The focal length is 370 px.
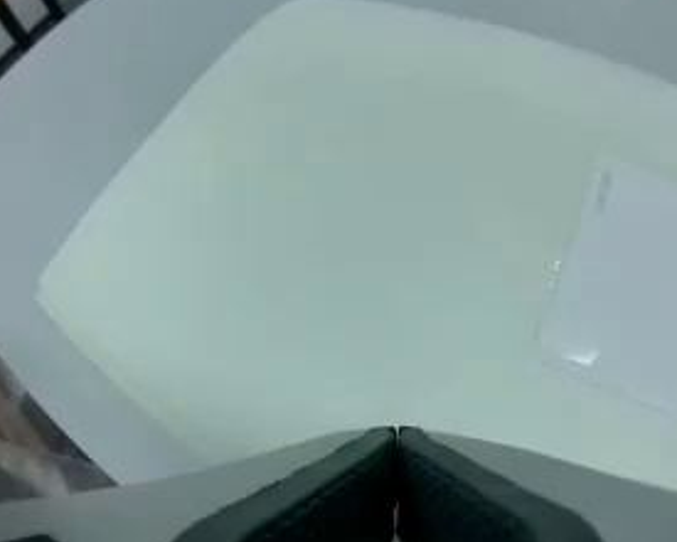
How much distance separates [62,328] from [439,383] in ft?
0.762

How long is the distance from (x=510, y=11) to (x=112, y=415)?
0.433 metres

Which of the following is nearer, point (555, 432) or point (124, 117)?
point (555, 432)

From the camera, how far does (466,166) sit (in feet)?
0.635

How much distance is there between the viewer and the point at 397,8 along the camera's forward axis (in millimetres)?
295

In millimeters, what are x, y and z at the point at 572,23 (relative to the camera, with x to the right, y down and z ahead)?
(207, -226, 256)

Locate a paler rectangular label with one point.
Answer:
(633, 282)

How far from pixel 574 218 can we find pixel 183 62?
0.352 m

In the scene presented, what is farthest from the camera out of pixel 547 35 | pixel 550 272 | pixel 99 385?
pixel 547 35

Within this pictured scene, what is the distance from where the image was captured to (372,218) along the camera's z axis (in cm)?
19.4

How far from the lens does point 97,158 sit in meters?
0.279

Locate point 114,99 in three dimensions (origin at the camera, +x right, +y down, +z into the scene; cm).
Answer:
(-21.6, -15.6, 31.2)

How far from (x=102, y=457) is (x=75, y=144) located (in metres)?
0.263

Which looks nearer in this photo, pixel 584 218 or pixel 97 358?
pixel 584 218

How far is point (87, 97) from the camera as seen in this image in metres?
0.326

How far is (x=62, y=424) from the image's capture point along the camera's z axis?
7.56 inches

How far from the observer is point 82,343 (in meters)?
0.211

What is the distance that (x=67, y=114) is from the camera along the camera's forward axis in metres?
0.321
